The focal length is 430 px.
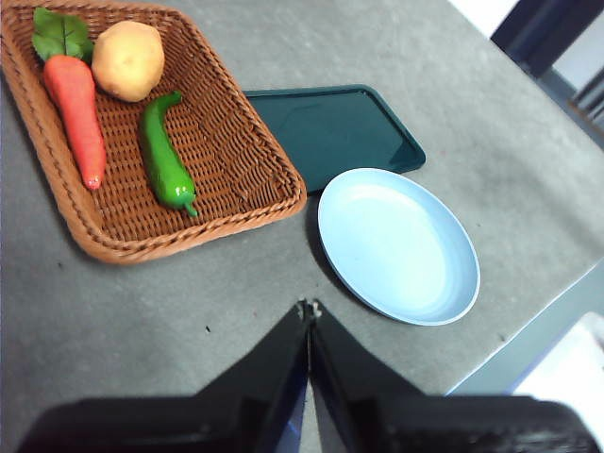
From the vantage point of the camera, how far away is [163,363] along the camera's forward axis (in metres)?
0.323

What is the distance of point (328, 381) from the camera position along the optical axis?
9.1 centimetres

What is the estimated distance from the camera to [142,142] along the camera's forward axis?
396mm

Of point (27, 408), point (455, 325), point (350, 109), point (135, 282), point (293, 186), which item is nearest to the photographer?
point (27, 408)

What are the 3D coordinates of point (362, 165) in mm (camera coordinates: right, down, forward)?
(69, -79, 549)

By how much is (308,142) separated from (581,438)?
49.8 centimetres

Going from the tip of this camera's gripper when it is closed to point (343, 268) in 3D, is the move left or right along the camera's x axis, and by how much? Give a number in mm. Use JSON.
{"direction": "right", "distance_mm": 35}

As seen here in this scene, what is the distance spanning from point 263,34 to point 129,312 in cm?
46.9

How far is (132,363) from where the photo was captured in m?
0.315

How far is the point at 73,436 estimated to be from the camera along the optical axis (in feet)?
0.169

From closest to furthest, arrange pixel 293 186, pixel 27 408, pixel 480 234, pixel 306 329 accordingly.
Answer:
pixel 306 329 → pixel 27 408 → pixel 293 186 → pixel 480 234

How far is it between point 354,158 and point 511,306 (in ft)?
0.860

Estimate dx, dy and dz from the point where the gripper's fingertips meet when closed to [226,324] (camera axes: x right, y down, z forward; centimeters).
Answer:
(-7.0, 5.4, 22.6)

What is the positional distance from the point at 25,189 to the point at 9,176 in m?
0.017

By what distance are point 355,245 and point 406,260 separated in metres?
0.066

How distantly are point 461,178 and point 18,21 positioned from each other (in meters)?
0.553

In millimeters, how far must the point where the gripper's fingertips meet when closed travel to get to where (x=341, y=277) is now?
284

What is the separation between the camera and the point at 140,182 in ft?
1.287

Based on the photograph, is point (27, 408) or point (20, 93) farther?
point (20, 93)

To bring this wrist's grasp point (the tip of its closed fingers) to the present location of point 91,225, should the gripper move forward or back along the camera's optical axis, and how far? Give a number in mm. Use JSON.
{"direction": "forward", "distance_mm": 157}

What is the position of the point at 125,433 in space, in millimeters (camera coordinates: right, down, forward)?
(-22, 25, 52)

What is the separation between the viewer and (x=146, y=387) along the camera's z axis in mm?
309

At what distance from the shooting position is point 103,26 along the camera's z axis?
1.431 feet

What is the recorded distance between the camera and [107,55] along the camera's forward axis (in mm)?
396

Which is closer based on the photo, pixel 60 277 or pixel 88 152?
pixel 60 277

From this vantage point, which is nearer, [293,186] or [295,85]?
[293,186]

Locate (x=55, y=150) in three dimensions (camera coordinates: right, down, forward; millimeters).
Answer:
(-184, -56, 312)
